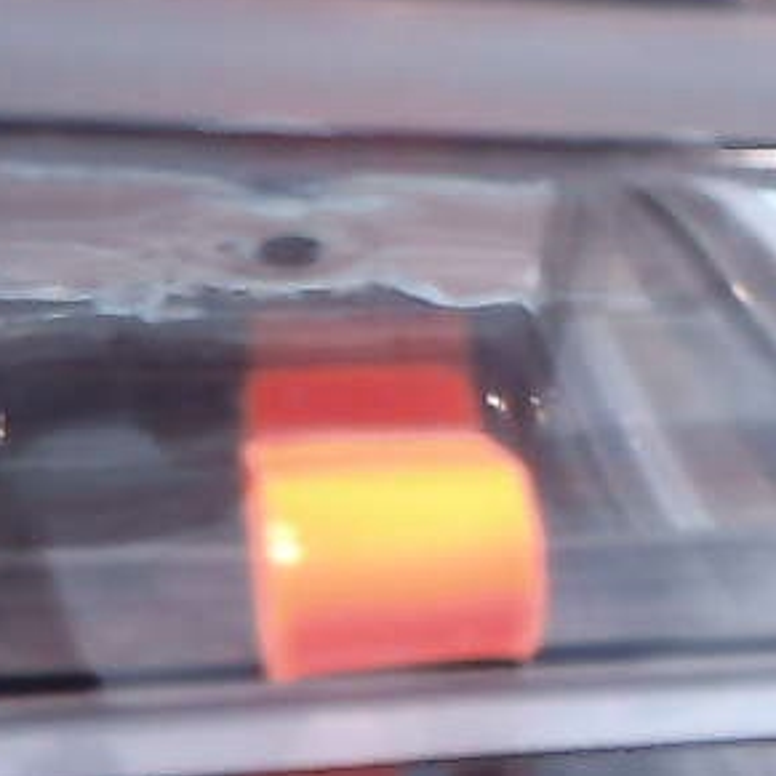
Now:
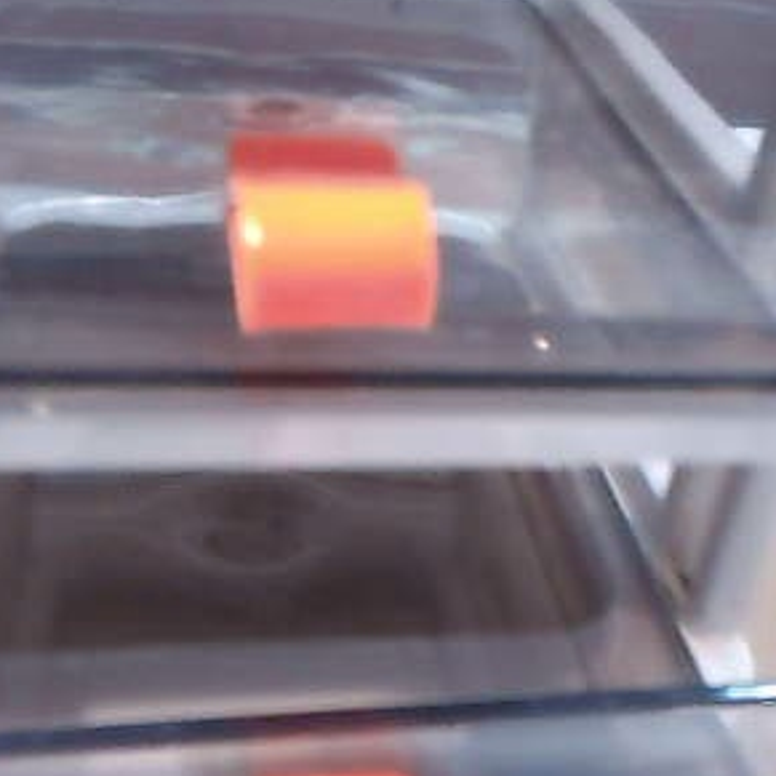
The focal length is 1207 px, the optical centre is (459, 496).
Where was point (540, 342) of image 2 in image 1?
[643, 608]
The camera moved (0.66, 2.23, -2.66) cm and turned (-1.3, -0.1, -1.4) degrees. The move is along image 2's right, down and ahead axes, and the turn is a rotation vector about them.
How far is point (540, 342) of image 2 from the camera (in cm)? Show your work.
Match in image 1: (643, 608)
Lens distortion: small
Corrected for the turn = (643, 608) rotated by (1.3, 0.1, 1.4) degrees = (642, 585)
Parallax in y = 585 - 342 = 243 px
Pixels from centre = 585 - 496 = 89 px
Depth = (focal length * move down - pixels from centre * move ahead) / parallax = (1207 * 2.23 - 89 * (-2.66)) / 243 = (2691.61 - (-236.74)) / 243 = 2928.35 / 243 = 12.1 cm
